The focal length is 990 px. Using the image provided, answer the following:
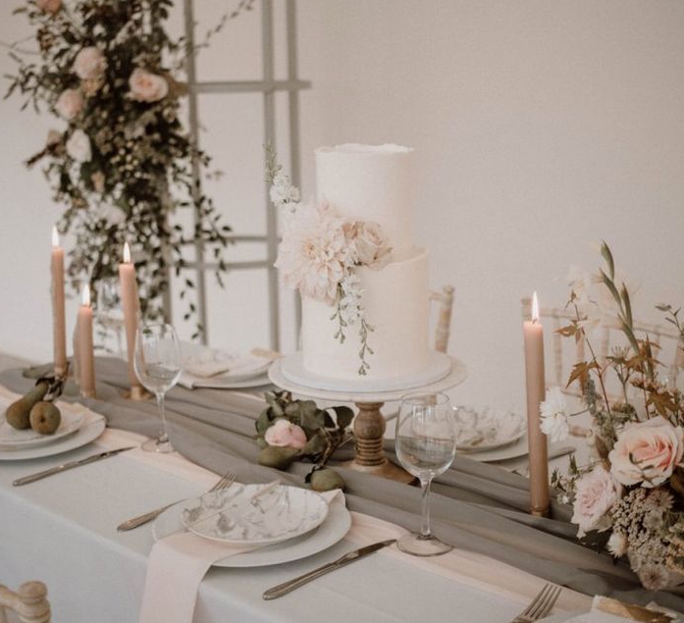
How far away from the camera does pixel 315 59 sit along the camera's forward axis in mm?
3999

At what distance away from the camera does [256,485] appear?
1.59m

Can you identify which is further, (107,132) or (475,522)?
(107,132)

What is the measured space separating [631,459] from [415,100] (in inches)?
104

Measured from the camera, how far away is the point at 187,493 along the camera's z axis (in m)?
1.65

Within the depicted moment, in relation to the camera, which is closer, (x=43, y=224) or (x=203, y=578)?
(x=203, y=578)

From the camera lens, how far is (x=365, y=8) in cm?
378

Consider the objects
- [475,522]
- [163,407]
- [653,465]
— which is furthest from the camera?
[163,407]

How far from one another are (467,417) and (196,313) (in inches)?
104

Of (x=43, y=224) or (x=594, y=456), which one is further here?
(x=43, y=224)

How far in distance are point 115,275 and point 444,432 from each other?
2422mm

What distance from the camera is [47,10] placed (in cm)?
318

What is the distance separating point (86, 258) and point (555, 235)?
1.66 meters

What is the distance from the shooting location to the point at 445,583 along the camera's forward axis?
1.32 m

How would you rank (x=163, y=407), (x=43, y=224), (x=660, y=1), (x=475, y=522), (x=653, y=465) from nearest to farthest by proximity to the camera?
(x=653, y=465)
(x=475, y=522)
(x=163, y=407)
(x=660, y=1)
(x=43, y=224)

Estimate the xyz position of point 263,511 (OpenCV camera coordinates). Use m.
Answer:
(-0.12, 0.30, 1.50)

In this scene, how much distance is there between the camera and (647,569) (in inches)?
48.8

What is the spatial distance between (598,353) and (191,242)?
1.61 metres

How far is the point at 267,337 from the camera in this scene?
174 inches

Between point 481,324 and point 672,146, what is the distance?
95cm

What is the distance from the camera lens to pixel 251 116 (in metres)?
4.21

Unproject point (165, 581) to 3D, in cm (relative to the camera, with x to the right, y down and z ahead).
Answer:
(-24, 37, 135)

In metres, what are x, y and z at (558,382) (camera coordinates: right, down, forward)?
(0.52, 0.17, 2.40)
